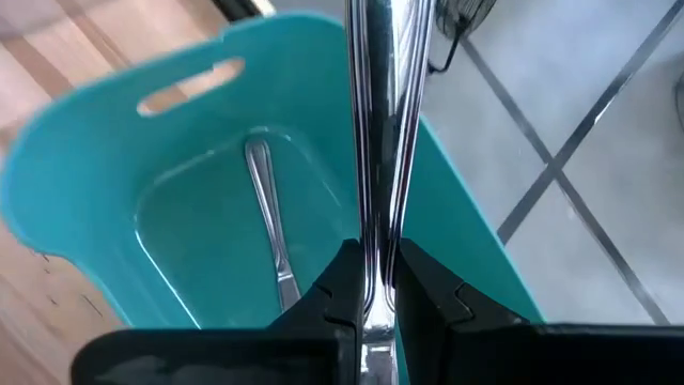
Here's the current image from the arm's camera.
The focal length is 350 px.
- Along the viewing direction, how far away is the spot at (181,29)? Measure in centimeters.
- Approx. 27.5 cm.
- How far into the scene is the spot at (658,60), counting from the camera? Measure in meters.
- Approx. 2.417 m.
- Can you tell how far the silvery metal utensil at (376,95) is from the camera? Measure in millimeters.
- Approx. 93 mm.
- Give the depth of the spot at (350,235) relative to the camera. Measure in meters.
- Approx. 0.299 m.
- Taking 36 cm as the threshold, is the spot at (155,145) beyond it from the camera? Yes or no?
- No.
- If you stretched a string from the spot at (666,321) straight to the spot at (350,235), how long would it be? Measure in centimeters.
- Approx. 252.2 cm.
